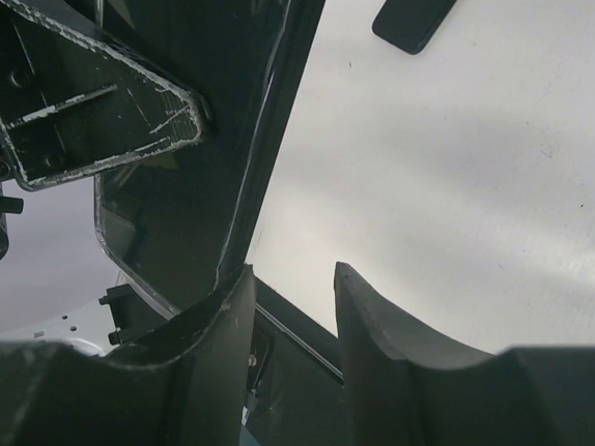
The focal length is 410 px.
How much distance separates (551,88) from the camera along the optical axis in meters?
0.308

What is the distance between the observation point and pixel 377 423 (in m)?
0.073

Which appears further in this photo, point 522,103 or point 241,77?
point 522,103

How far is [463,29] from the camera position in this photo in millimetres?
362

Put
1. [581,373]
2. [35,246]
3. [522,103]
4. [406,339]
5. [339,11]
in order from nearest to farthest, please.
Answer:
[581,373] → [406,339] → [522,103] → [339,11] → [35,246]

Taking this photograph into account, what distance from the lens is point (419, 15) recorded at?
38.8cm

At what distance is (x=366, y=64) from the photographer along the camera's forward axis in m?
0.430

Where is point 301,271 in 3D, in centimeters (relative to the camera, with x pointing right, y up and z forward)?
(0.4, -5.5, 46.0)

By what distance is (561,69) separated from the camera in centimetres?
30.5

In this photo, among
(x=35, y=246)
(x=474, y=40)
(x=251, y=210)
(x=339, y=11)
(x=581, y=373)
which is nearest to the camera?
(x=581, y=373)

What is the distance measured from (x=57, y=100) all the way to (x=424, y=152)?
30.7cm

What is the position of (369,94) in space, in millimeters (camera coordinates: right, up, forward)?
(75, 134, 423)

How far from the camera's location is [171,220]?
15.1 cm

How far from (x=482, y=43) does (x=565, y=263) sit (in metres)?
0.197

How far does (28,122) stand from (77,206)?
0.607m

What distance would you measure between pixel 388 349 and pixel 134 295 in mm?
410

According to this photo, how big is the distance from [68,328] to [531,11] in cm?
50.1

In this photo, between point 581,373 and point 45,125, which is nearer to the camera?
point 581,373

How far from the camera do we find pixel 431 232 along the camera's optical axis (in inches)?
14.20

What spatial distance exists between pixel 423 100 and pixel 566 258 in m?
0.184

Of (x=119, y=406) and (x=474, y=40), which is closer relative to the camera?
(x=119, y=406)

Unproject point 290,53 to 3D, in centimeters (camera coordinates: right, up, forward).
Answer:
(-0.2, 4.4, 10.4)

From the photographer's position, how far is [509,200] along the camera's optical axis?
1.051 feet
